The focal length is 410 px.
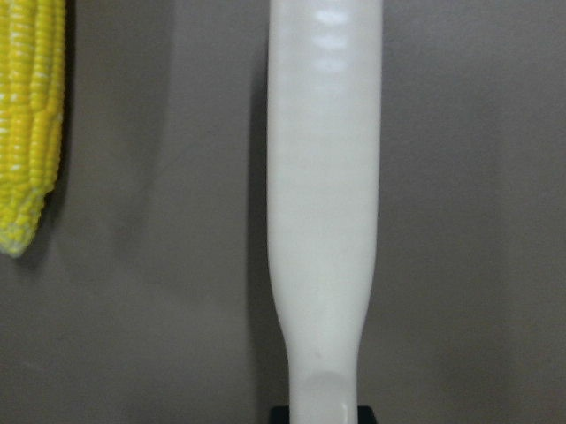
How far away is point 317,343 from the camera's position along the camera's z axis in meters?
0.126

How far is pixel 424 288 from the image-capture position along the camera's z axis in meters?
0.211

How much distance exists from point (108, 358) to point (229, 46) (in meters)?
0.181

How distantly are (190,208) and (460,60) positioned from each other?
0.153 m

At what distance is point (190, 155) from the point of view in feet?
0.698

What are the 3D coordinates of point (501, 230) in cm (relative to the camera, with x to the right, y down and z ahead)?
(10.9, 1.0, 20.4)

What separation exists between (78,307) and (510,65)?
257 millimetres

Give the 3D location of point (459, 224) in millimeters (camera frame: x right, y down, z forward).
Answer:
(88, 7, 206)

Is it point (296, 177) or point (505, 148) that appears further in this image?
point (505, 148)

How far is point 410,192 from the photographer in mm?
206

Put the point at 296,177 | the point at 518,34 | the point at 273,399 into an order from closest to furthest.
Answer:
the point at 296,177, the point at 518,34, the point at 273,399

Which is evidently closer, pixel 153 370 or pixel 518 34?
pixel 518 34

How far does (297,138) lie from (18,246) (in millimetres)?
169

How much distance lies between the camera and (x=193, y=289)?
22.0 centimetres

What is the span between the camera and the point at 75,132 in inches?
8.52

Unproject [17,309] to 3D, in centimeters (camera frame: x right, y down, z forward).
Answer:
(-15.1, 5.6, 23.0)

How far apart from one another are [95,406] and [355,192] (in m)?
0.204

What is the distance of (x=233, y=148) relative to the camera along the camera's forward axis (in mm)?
211

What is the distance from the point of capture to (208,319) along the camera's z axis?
0.725 feet

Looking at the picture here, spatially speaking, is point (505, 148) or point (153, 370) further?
point (153, 370)

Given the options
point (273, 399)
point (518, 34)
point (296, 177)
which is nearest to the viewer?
point (296, 177)

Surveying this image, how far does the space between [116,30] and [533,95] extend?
21.0 centimetres

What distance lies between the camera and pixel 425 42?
198 mm
